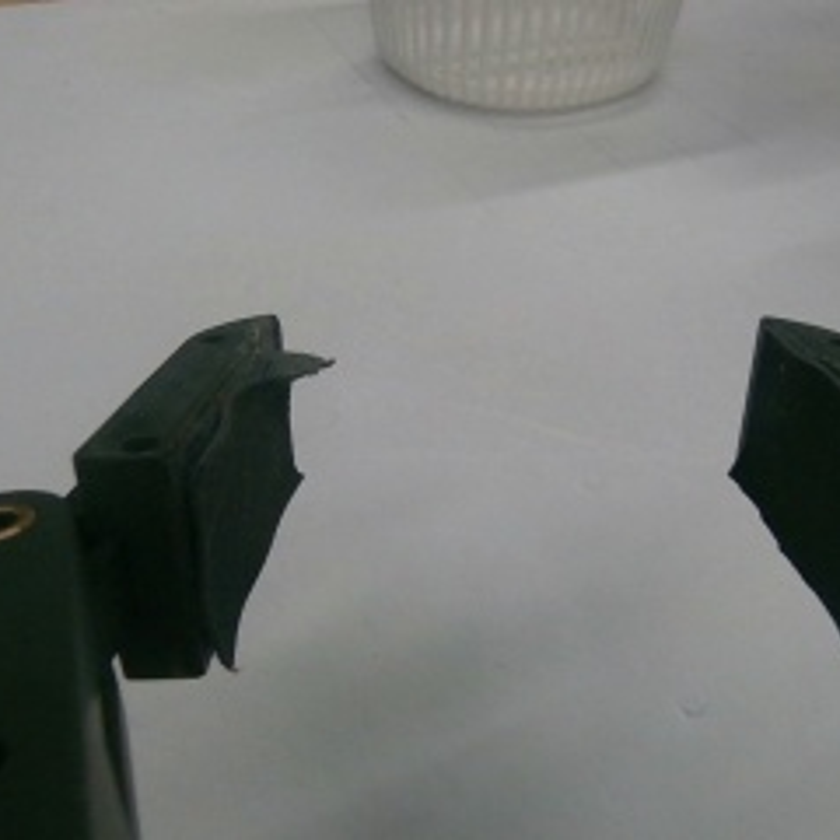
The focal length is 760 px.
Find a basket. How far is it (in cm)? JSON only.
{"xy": [526, 47], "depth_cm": 27.6}
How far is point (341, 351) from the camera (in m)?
0.203
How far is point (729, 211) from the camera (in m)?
0.264
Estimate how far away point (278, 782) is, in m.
0.131
